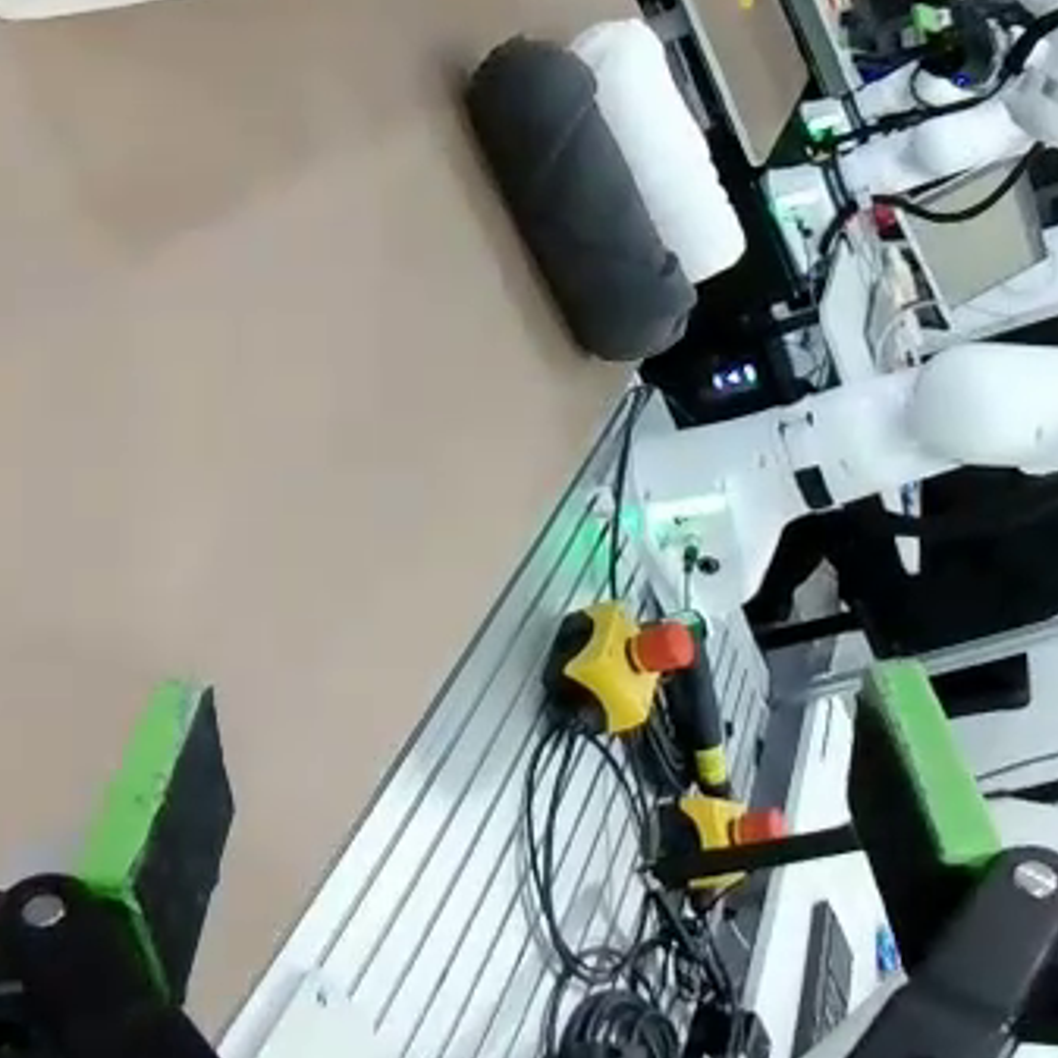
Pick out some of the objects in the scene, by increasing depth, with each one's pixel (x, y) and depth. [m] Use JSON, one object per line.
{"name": "dark gray rolled towel", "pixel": [585, 224], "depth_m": 0.683}
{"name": "white rolled towel", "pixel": [638, 98], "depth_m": 0.819}
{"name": "yellow and black emergency stop", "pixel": [604, 670], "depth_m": 0.846}
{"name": "yellow and black emergency stop", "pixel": [695, 820], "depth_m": 0.938}

